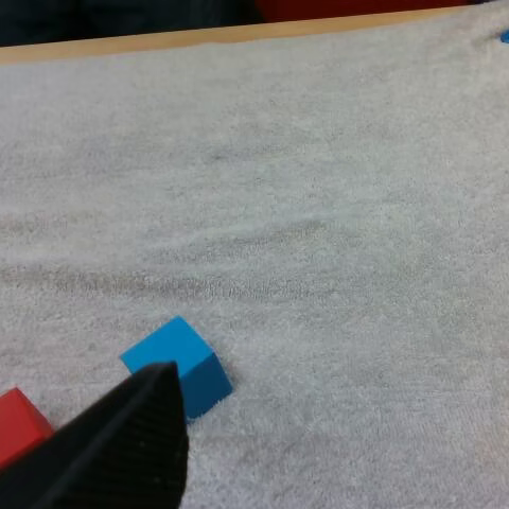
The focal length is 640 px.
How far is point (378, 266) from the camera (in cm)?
42.4
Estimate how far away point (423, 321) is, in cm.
39.0
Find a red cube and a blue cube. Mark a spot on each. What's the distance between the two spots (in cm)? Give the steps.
Red cube: pixel (24, 428), depth ≈ 32.6 cm
Blue cube: pixel (175, 341), depth ≈ 35.4 cm
Difference across the image ≈ 7.8 cm
Depth difference = 35.4 − 32.6 = 2.8 cm
Straight-line distance = √(difference across the image² + depth difference²) = √(7.8² + 2.8²) = 8.3 cm
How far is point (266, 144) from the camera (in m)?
0.528
